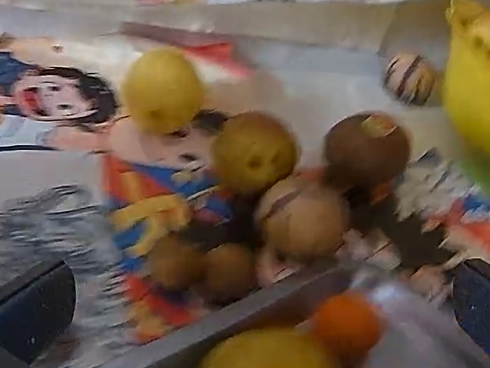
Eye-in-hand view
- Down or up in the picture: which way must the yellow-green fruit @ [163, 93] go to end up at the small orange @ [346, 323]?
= down
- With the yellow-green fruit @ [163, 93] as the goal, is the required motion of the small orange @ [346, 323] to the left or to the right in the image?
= left
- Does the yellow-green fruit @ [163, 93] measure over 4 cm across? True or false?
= True.
